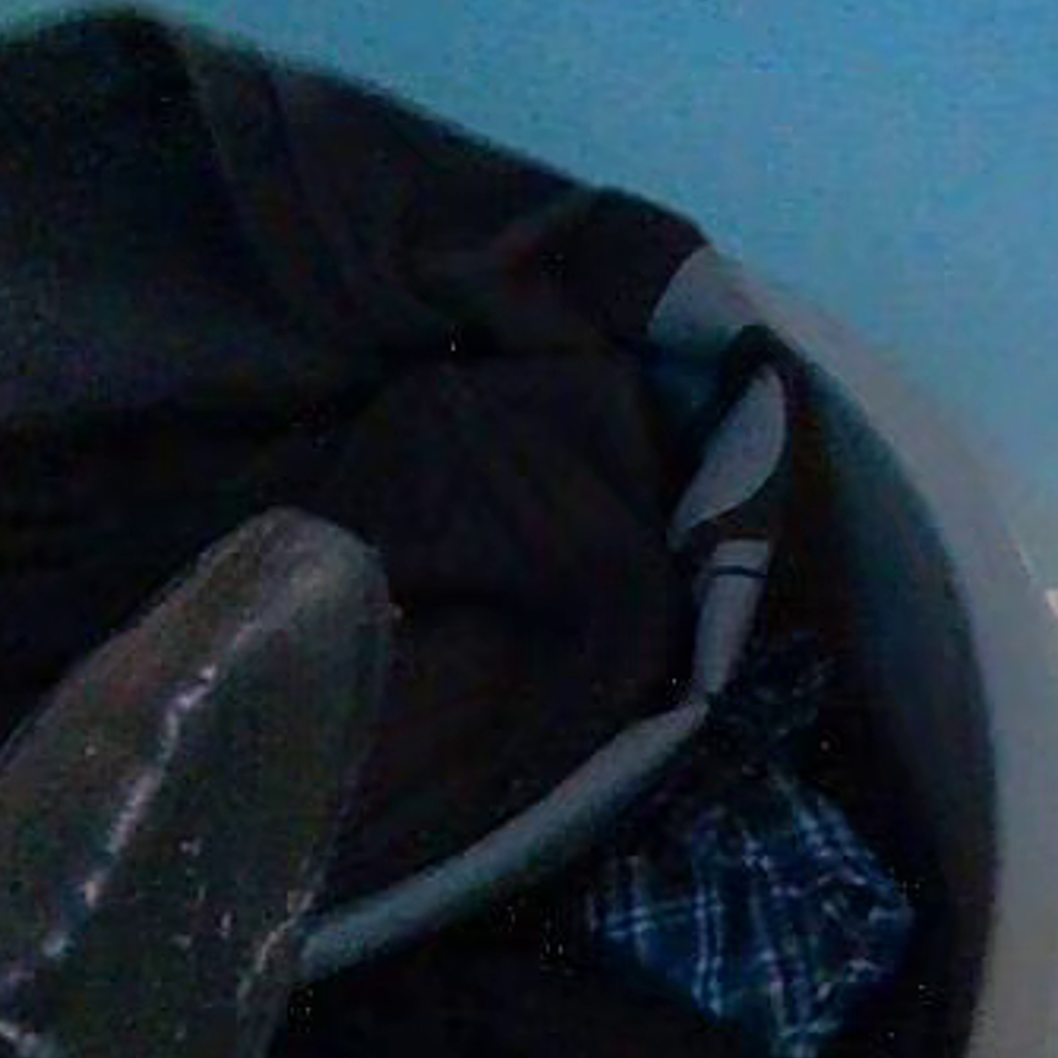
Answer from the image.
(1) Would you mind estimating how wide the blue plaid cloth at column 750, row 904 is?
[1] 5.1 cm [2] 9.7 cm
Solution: 1
